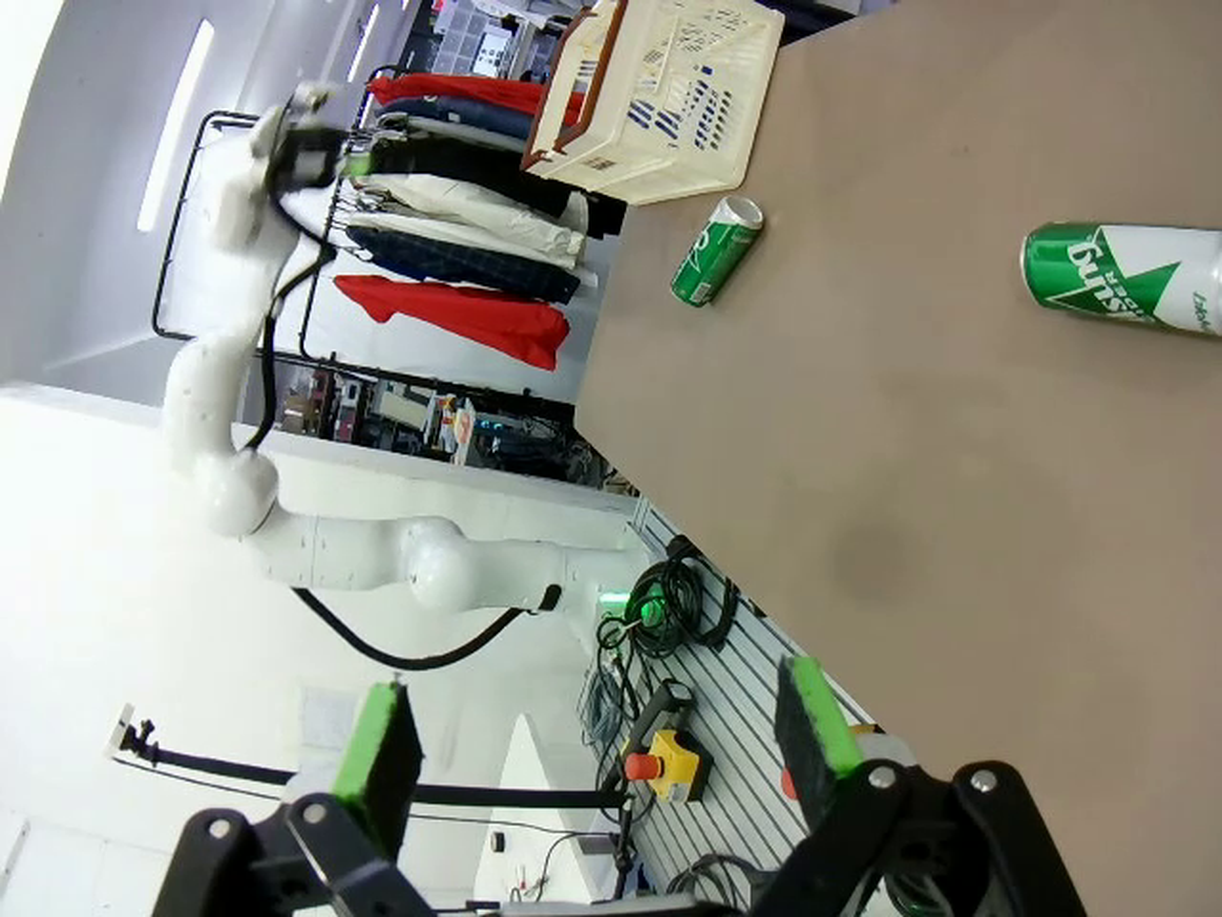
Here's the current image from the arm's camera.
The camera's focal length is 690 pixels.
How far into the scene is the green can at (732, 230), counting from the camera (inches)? Around 27.2in
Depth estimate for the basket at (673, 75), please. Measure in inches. Around 27.3in
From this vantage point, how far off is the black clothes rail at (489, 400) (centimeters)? Around 314.2cm
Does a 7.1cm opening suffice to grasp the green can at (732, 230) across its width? Yes
